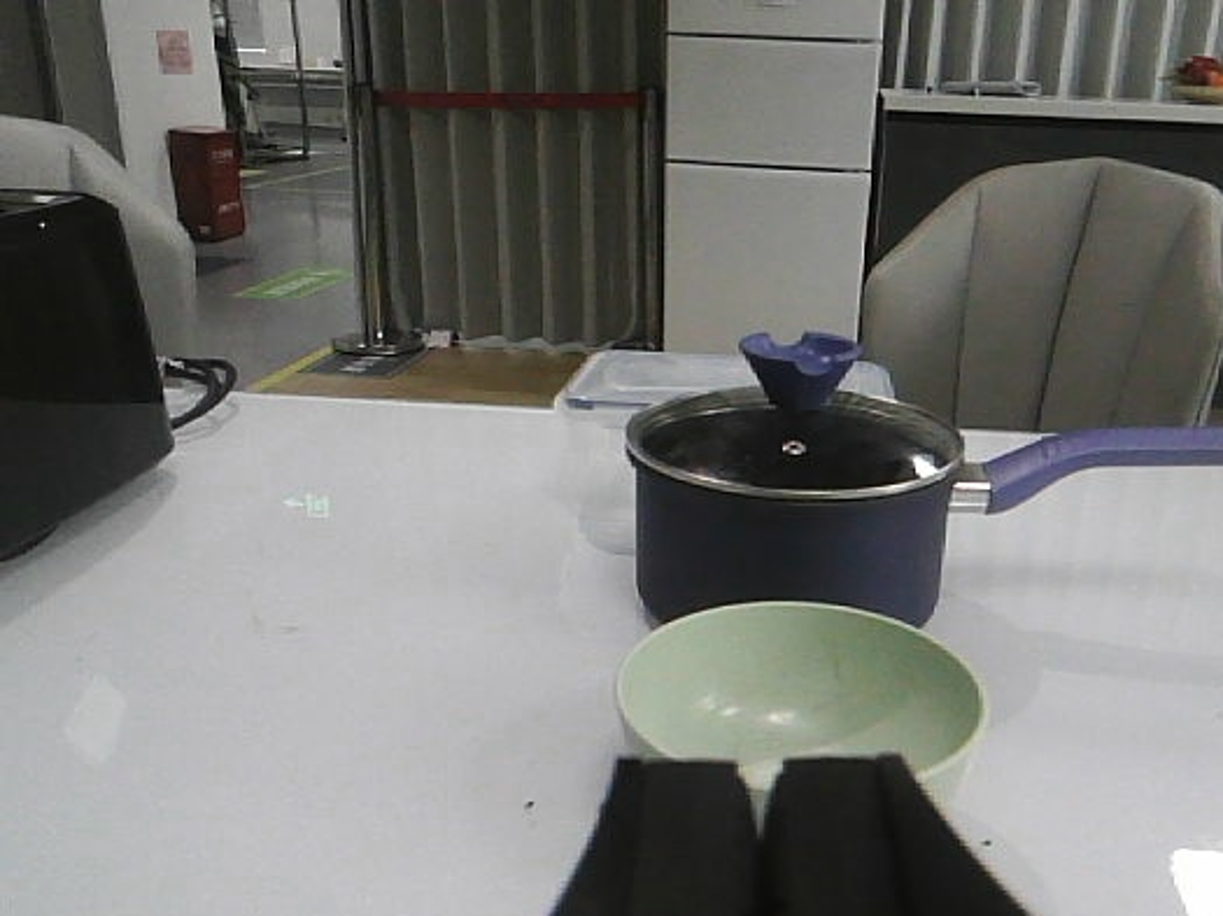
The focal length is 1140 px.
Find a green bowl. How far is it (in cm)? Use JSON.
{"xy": [800, 693], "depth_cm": 48.9}
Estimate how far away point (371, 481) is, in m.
0.77
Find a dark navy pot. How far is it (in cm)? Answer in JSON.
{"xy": [788, 534], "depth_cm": 51.8}
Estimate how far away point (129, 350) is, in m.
0.69
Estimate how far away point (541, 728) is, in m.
0.49
